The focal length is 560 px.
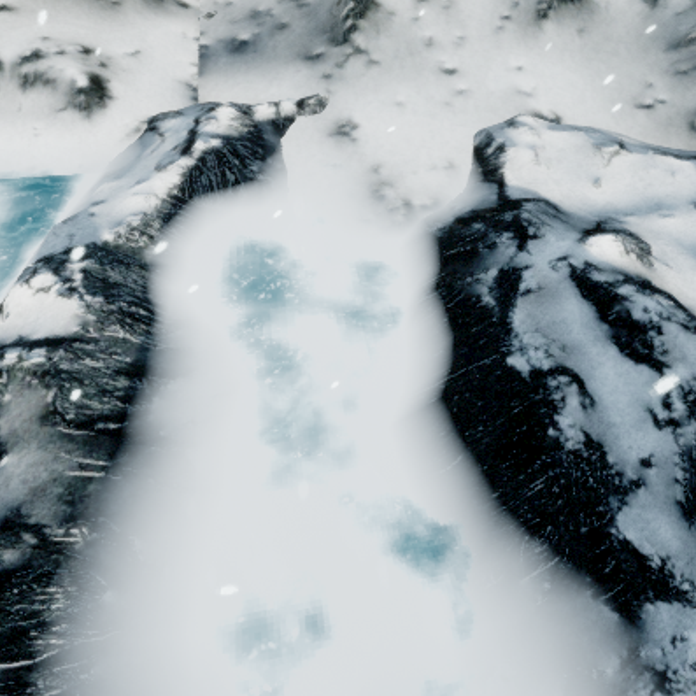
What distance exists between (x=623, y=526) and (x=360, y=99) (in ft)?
13.2

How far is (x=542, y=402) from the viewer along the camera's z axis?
2.66 meters

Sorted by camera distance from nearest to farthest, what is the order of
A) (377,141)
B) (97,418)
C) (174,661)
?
(174,661), (97,418), (377,141)

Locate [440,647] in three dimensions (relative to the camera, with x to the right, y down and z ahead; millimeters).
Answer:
(401, 1236, 2567)

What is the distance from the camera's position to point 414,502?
2.90 metres

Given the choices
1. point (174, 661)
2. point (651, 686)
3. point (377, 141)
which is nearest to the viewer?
point (651, 686)

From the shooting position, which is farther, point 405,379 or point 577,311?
point 405,379

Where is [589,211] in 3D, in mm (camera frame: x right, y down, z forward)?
(1790, -1018, 3950)

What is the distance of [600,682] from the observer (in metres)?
2.30

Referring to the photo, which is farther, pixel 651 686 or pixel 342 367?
pixel 342 367

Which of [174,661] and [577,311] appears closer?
[174,661]

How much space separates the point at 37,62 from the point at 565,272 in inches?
185

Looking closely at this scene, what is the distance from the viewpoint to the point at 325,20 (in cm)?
522

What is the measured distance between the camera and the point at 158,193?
4.01 m

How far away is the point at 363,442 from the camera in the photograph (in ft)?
10.4

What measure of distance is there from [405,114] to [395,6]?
1449mm

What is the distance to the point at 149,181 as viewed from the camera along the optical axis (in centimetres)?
408

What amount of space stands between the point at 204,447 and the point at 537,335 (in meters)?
1.83

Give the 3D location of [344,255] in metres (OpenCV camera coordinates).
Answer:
(-0.02, -0.69, 3.99)

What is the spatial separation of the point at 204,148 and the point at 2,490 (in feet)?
8.62

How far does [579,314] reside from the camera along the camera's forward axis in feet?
9.93

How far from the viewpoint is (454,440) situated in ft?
9.41

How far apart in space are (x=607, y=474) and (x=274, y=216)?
9.55 feet
